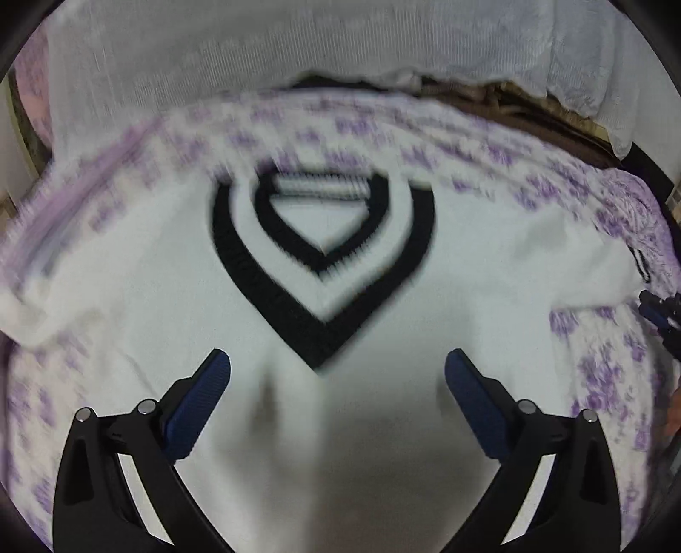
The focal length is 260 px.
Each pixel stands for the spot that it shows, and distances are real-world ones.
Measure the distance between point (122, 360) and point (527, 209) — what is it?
418mm

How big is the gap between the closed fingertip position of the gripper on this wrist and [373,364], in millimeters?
35

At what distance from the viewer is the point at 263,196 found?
248 mm

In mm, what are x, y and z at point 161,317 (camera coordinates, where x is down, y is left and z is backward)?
(28, 131, -163)

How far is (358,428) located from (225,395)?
0.082 m

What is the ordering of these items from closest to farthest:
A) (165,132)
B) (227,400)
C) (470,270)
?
(227,400), (470,270), (165,132)

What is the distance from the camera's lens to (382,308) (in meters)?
0.175

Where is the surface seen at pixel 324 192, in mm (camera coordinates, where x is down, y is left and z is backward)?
(-89, 13, -257)

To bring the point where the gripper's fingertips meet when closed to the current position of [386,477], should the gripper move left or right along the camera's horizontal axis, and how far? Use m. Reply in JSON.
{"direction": "right", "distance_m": 0.027}

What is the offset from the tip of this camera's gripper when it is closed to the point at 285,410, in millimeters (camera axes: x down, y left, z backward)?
(41, 29, -6)

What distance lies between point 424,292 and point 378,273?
0.037 metres

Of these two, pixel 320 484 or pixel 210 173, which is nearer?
pixel 320 484

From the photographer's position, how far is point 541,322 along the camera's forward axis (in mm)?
160

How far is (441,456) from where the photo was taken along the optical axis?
0.381 ft

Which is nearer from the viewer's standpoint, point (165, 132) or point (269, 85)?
point (165, 132)

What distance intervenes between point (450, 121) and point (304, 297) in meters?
0.373

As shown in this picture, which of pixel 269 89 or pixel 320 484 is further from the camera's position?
pixel 269 89

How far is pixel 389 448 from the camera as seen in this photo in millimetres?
122

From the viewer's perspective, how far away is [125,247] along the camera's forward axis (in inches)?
7.85

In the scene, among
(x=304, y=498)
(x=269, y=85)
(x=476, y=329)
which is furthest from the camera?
(x=269, y=85)

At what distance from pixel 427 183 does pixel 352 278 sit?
0.537 feet

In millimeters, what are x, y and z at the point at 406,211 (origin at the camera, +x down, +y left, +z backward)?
(-65, -66, -238)

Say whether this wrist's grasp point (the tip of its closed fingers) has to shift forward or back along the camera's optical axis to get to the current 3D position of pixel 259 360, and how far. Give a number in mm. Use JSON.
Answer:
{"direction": "forward", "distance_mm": 23}

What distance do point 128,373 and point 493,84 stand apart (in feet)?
2.526

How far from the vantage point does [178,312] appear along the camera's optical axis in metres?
0.168

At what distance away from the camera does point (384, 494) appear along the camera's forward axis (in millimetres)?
105

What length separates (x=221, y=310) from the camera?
6.81 inches
